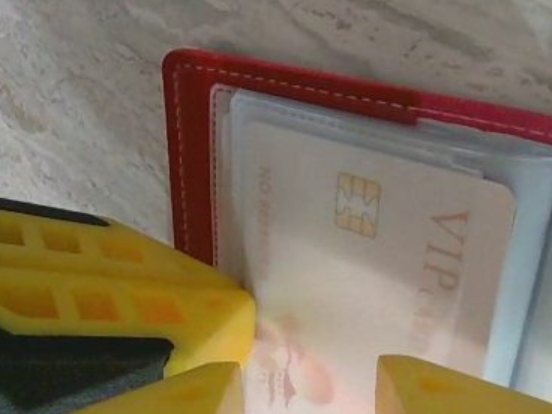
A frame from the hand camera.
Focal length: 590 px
Question: I'd like the distance from the camera to the card @ (377, 252).
Options: 11 cm | 24 cm
Answer: 11 cm

Question: please estimate depth for the point at (246, 149)
Options: 3 cm | 6 cm | 12 cm | 23 cm
Answer: 12 cm

Question: How far back from the lens is the point at (153, 29)?
Options: 14 cm | 20 cm | 29 cm | 10 cm
Answer: 14 cm

Question: Estimate the depth separation of the point at (54, 21) relative to the point at (542, 125).
Options: 4 cm | 7 cm | 1 cm | 2 cm
Answer: 7 cm

Question: Let me know the depth of the point at (311, 9).
Options: 5 cm | 3 cm | 1 cm | 11 cm
Answer: 11 cm

